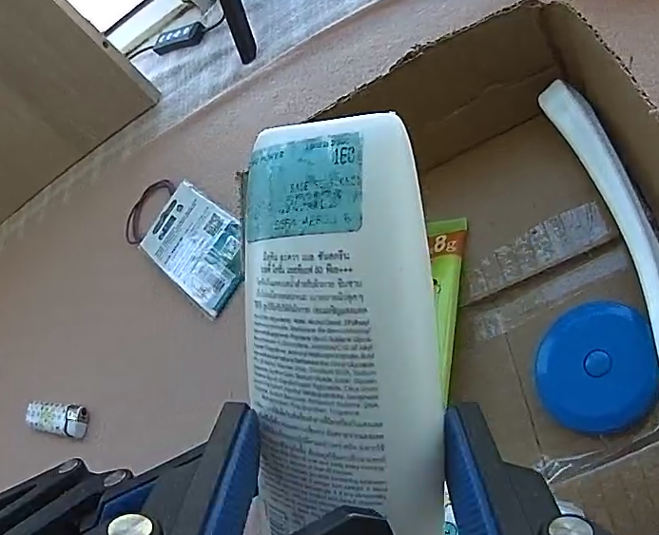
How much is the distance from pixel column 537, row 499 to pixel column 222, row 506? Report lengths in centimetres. 5.1
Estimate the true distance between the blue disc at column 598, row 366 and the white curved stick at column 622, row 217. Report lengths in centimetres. 5.5
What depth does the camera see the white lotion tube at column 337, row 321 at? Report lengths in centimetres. 10.9
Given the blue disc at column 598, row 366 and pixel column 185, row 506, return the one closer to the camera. pixel column 185, row 506
